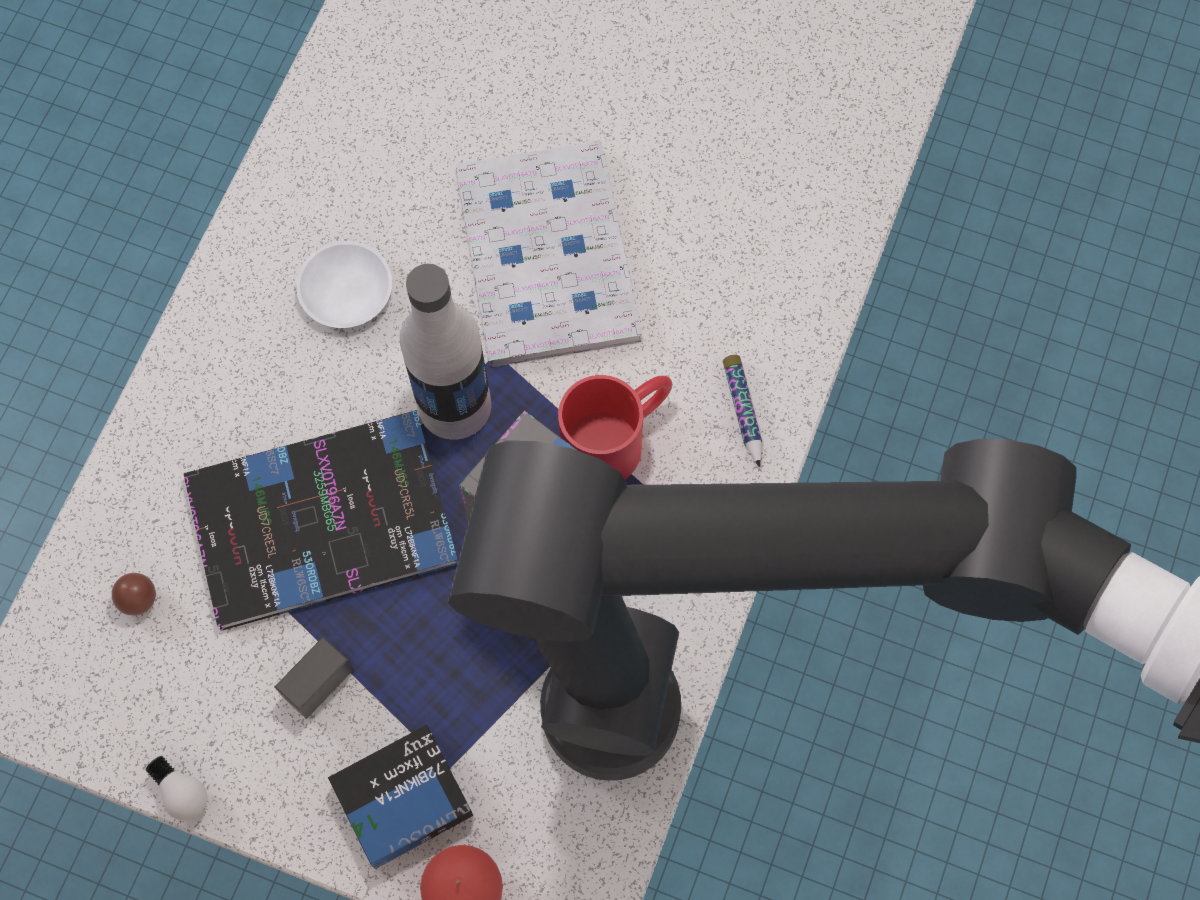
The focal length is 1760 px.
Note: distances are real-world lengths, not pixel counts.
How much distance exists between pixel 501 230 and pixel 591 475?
0.57m

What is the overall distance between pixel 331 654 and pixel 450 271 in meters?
0.35

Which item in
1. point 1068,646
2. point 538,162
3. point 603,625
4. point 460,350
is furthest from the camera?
point 1068,646

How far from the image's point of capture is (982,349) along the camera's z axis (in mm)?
2273

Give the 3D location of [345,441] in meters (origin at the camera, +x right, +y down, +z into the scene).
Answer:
(-0.205, -0.007, 1.421)

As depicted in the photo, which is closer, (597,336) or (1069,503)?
(1069,503)

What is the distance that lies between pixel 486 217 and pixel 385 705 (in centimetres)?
41.9

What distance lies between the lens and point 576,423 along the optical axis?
4.710ft

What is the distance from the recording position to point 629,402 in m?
1.39

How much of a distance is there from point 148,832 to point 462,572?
4.163 feet

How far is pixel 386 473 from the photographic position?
4.631 ft

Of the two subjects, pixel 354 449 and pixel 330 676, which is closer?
pixel 330 676

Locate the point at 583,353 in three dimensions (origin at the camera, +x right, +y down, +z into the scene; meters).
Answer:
(-0.014, -0.080, 1.462)

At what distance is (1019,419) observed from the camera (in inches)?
88.17

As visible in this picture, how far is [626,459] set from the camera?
1.38m

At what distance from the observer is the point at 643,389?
4.515 ft

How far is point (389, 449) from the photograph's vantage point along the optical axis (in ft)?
4.66
